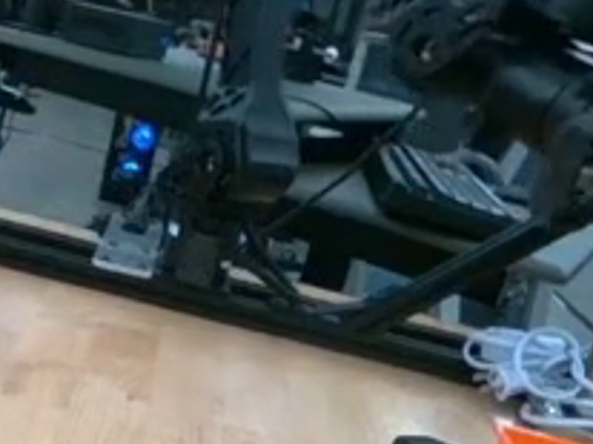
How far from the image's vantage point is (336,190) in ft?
3.63

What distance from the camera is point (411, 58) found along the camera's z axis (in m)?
0.62

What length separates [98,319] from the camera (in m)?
0.68

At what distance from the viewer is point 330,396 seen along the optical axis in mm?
671

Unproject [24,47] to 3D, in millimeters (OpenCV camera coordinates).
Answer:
(-357, -232, 1199)

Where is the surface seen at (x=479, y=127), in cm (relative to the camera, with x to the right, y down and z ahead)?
(10.6, -5.6, 61.4)

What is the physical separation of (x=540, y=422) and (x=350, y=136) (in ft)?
1.88

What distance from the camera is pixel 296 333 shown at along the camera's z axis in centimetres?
76.8

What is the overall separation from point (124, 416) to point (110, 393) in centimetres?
3.0

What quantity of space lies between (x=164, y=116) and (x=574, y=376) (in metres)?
0.58

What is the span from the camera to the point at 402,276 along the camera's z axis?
3.467 feet

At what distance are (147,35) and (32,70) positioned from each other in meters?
0.16

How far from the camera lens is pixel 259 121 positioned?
2.397 feet

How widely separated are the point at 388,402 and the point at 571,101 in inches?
9.89

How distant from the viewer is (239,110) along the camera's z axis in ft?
2.39

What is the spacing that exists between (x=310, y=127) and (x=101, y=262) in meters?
0.47

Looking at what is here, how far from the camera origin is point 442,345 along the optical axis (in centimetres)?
81.1

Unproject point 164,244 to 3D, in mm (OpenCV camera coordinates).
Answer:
(-112, 19, 779)
